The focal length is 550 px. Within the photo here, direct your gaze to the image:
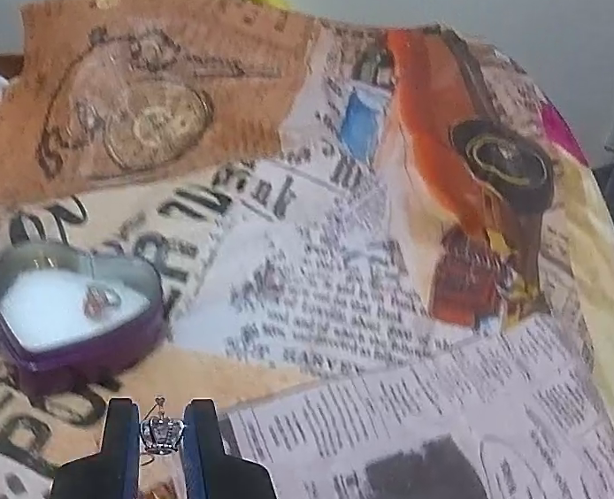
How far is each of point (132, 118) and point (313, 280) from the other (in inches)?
14.40

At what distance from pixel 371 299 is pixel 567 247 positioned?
36.1 centimetres

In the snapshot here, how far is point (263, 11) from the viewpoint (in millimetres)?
807

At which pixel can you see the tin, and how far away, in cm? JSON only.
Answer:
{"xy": [79, 318], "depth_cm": 27.5}

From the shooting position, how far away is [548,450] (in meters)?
0.269

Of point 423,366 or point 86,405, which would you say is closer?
point 86,405

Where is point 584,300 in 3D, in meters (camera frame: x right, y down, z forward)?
(0.304, 0.047, 0.534)

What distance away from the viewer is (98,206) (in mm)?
410

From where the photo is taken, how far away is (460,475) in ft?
0.835

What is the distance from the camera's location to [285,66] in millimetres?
648

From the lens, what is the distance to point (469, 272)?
389mm

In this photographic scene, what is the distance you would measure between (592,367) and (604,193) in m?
1.037

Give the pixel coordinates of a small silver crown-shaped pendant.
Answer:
[163, 434]

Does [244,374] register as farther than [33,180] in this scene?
No

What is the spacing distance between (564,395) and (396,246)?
15.9 centimetres

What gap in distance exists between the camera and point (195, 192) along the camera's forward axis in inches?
16.02

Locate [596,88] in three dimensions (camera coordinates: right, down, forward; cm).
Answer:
(88.9, -46.6, 141.2)

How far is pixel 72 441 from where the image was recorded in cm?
23.4

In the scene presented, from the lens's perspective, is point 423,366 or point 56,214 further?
point 56,214
